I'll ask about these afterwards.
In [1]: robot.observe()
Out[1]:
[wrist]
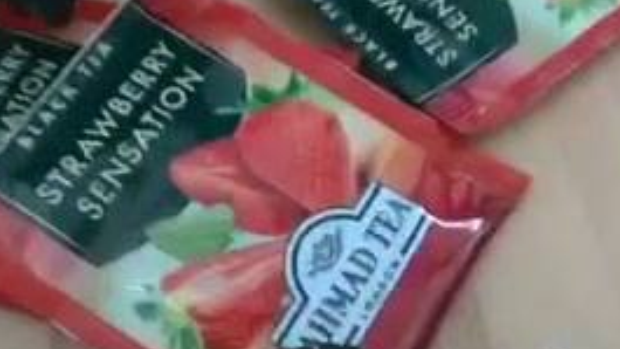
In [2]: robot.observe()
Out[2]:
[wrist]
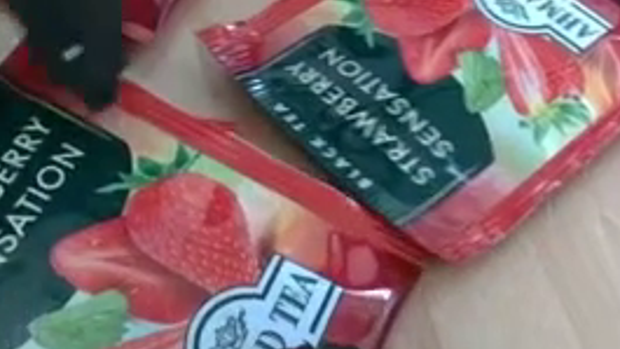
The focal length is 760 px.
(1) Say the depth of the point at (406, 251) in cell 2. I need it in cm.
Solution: Approximately 12.5 centimetres.
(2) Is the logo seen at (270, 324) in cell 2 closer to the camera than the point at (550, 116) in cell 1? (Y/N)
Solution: Y.
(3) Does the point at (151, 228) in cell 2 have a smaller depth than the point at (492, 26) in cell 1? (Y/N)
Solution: Y.
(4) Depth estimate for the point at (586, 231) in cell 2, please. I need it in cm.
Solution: Approximately 13.4 centimetres.
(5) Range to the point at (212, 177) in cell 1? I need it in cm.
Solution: Approximately 12.7 centimetres.
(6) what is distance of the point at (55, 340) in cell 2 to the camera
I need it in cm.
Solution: Approximately 10.9 centimetres.
